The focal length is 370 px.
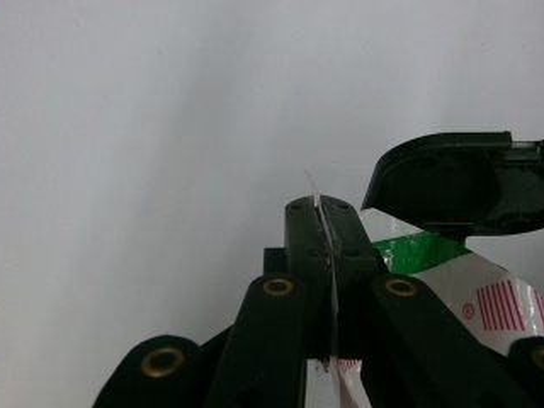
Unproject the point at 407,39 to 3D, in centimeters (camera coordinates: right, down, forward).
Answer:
(9.7, -11.7, 26.0)

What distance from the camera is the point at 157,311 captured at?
0.852 ft

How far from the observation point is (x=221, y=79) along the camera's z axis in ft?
0.897

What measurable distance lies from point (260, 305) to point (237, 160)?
20.5 cm

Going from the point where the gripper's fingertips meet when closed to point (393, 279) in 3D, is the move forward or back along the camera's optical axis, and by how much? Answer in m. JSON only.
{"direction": "back", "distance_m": 0.038}

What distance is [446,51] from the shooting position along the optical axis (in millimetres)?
255

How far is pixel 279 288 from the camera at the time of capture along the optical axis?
0.075 metres

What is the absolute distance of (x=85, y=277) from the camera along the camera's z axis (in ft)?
0.883

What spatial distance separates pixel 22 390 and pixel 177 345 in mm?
280

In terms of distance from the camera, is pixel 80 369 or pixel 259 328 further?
pixel 80 369

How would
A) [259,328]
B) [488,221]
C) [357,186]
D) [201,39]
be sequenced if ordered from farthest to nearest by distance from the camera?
[201,39] > [357,186] > [488,221] > [259,328]

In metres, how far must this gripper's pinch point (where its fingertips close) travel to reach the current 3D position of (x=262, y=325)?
0.055

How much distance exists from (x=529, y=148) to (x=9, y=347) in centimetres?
33.2

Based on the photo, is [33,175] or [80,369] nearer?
[80,369]

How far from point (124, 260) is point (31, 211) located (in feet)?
0.274

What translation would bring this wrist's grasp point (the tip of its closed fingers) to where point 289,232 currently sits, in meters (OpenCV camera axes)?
(-0.009, 0.000, -0.017)

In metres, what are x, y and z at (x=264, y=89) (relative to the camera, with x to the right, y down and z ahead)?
(-0.005, -0.083, 0.269)

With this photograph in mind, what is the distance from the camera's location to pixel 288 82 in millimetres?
267

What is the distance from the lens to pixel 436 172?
3.30 inches

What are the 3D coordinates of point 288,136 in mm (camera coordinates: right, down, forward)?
(12, -48, 262)

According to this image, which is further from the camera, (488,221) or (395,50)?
(395,50)

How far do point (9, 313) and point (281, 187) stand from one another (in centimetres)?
21.8

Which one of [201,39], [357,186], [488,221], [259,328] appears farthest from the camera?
[201,39]

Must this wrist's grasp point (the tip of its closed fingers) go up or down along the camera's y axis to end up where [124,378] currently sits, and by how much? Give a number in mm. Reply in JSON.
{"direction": "down", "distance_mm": 18}

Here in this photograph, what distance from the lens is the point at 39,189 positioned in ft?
0.923

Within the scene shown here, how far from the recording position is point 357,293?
0.081 metres

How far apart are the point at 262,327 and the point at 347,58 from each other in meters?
0.244
